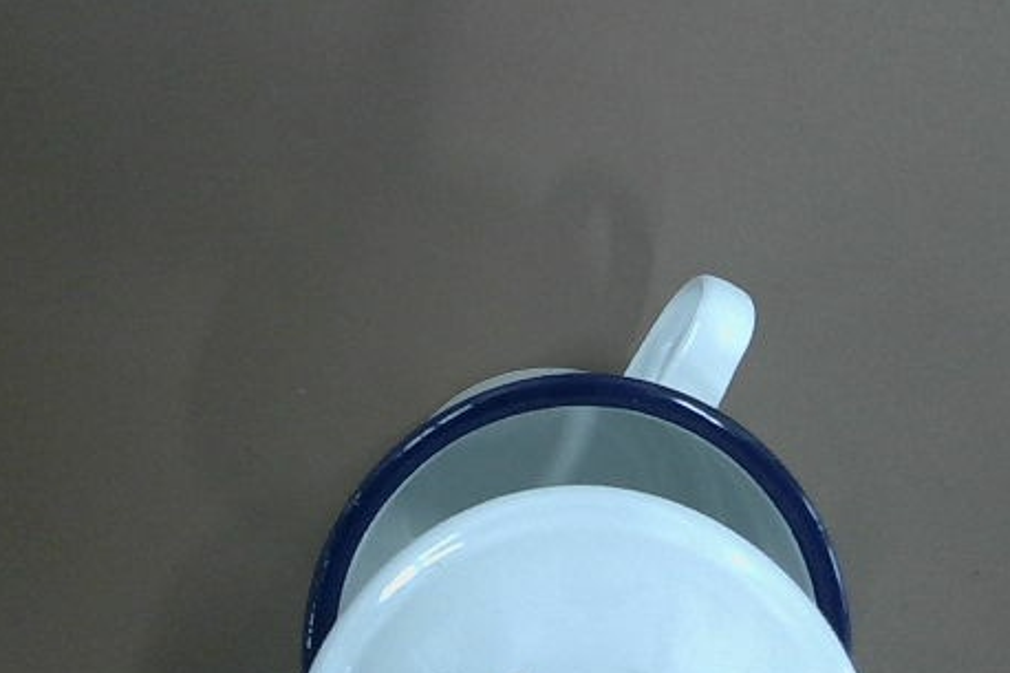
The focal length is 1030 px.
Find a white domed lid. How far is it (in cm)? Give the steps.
Pixel: (565, 636)
Opposite edges: (329, 637), (834, 637)
Size in the image = 834 − 329 = 505 px
Physical size ≈ 8.4 cm
Distance from the camera = focal length × physical size / size in the image = 1030 × 8.4 / 505 = 17.1 cm
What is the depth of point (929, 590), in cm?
30.7
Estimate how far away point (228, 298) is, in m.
0.30
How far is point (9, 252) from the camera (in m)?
0.30
